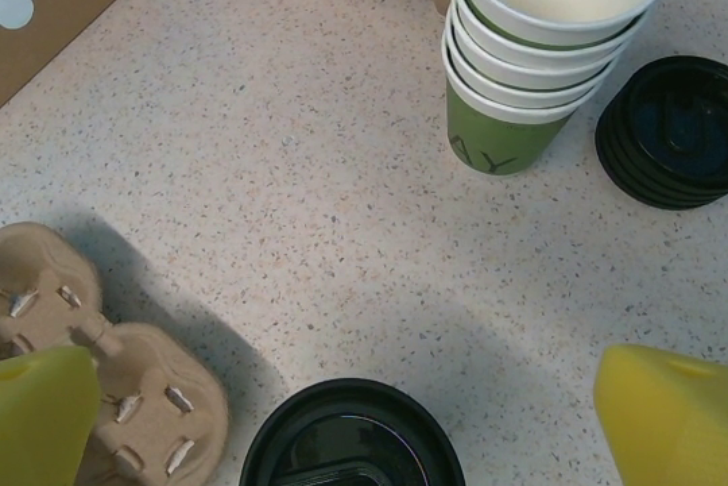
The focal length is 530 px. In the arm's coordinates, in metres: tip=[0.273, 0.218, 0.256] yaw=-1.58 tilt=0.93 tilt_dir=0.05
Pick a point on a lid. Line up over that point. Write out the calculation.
Lid: at (352, 440)
Spot straight below the gripper: (369, 410)
Gap right in the picture: about -0.007 m
Gap up in the picture: about -0.011 m
Picture right, in the arm's axes = (cos(yaw), sin(yaw)) = (cos(-1.58), sin(-1.58)) = (-0.009, -1.000)
Picture up, in the arm's axes = (-sin(yaw), cos(yaw)) = (1.000, -0.009)
Move = gap right * picture right + gap up * picture up = -0.007 * (-0.009, -1.000) + (-0.011) * (1.000, -0.009) = (-0.011, 0.007) m
New position = tip + move = (0.273, 0.218) + (-0.011, 0.007) = (0.262, 0.225) m
Length of the move = sqrt((-0.011)^2 + 0.007^2) = 0.013 m
Lined up before moving (within 0.02 m)? 0.013 < 0.02, so yes
